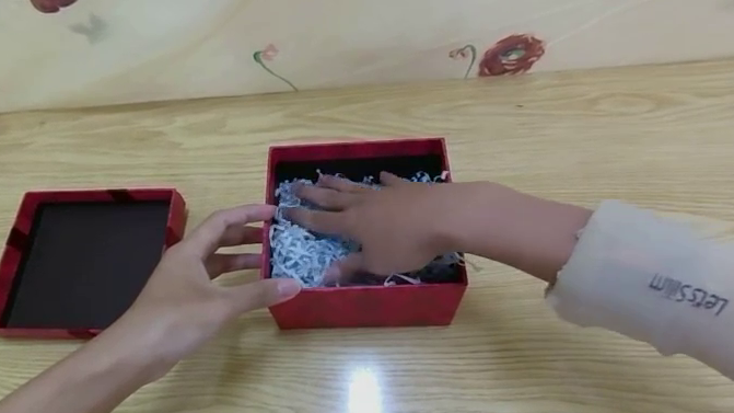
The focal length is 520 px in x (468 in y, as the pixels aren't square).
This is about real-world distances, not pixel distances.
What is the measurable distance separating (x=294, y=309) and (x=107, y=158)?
0.314m

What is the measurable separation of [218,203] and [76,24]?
9.47 inches

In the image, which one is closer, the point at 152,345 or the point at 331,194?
the point at 152,345

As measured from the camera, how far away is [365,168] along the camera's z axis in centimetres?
45.6

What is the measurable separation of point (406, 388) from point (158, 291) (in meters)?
0.216

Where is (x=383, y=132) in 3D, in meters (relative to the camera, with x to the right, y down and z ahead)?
(0.017, -0.086, 0.560)

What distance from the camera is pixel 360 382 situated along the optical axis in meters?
0.412

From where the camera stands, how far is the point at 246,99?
0.608 m

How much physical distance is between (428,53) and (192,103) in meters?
0.276

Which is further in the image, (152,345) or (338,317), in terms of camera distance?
(338,317)

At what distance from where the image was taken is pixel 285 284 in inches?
13.79

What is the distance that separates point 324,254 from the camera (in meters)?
0.402

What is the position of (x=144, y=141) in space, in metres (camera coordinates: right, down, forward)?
(-0.247, -0.080, 0.564)

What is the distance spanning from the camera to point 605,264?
0.258 m

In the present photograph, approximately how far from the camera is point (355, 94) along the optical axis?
0.603 meters

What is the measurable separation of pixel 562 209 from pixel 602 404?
0.699ft

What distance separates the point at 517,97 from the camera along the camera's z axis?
58.7 centimetres

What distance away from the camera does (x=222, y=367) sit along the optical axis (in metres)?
0.418

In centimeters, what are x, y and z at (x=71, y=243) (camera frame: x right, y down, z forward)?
(-30.9, 4.2, 51.6)

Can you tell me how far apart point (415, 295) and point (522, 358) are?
127mm
